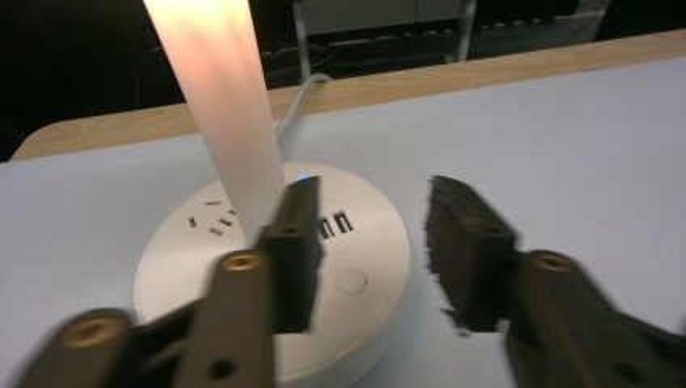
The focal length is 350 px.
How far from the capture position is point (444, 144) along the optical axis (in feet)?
0.812

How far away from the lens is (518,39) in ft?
6.061

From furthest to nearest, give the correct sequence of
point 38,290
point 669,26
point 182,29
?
point 669,26 > point 38,290 > point 182,29

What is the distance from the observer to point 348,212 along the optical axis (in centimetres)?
16.3

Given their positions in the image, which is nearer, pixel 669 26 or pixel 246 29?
pixel 246 29

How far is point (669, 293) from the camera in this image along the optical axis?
0.515 feet

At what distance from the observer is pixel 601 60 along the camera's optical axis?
36.9cm

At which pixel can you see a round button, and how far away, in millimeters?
[351,282], 136 millimeters

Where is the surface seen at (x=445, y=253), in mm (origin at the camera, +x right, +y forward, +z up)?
(27, 91, -15)

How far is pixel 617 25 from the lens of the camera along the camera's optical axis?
3.585 ft

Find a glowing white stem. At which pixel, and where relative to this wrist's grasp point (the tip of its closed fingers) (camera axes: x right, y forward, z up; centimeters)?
(217, 104), offset (-4.4, -1.7, 3.2)

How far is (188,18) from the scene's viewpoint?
0.080 m

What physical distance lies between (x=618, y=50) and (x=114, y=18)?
131.5 cm

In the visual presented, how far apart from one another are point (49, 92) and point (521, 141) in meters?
1.297

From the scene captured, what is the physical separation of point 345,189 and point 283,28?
1598 millimetres

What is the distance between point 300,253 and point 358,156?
0.173 metres

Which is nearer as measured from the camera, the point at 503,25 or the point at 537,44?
the point at 537,44

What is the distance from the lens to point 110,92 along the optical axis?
1.165 metres

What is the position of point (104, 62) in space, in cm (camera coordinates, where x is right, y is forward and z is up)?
(-76.7, 111.9, 42.5)
